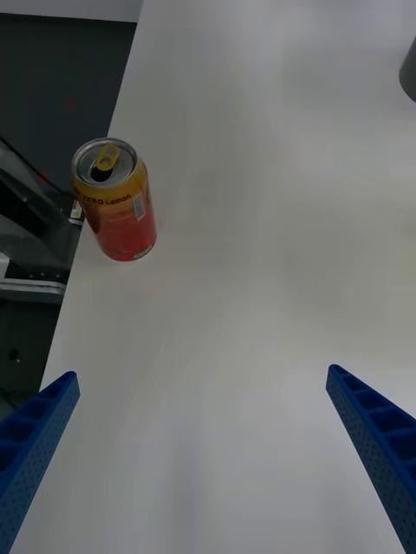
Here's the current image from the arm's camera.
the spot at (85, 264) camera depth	15 in
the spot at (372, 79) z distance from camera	21 in
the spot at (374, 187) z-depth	18 in
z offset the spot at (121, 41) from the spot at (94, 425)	59 in
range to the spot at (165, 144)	18 in
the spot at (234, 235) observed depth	16 in
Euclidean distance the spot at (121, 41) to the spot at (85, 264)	76 in
